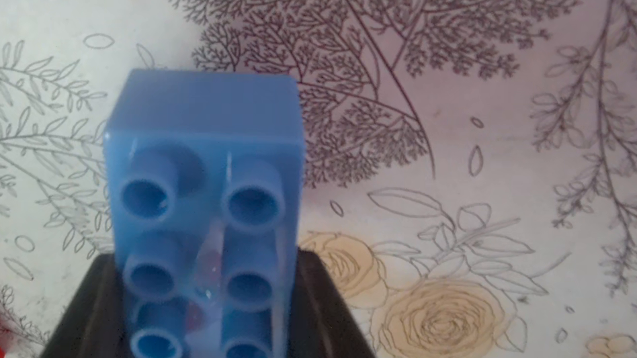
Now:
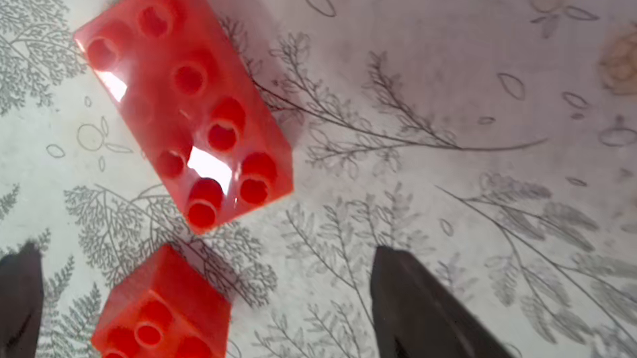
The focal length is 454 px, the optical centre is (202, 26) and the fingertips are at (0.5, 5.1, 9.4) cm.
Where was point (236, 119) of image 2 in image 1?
out of view
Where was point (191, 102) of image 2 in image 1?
out of view
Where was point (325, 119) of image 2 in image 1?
[30, 339]
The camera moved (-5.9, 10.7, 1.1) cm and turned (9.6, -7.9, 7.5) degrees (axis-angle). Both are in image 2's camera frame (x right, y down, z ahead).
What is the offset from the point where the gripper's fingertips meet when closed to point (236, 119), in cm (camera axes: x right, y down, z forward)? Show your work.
Match in image 1: out of view, so can't triangulate
Depth by eye ≈ 11.4 cm
Right of the camera = (x - centre x) · depth / focal length = (236 - 202) · 11.4 / 454 = 0.9 cm
Down from the camera = (y - centre y) · depth / focal length = (119 - 26) · 11.4 / 454 = 2.3 cm
Offset = (right, down, depth) - fingertips = (0.9, 2.3, 11.4) - (0.5, 5.1, 9.4) = (0.4, -2.8, 2.0) cm
Between the fingers? no
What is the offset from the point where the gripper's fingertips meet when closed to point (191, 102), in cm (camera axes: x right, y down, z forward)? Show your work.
Match in image 1: out of view, so can't triangulate
Depth by eye ≈ 11.5 cm
Right of the camera = (x - centre x) · depth / focal length = (191 - 202) · 11.5 / 454 = -0.3 cm
Down from the camera = (y - centre y) · depth / focal length = (102 - 26) · 11.5 / 454 = 1.9 cm
Offset = (right, down, depth) - fingertips = (-0.3, 1.9, 11.5) - (0.5, 5.1, 9.4) = (-0.8, -3.2, 2.1) cm
Between the fingers? no
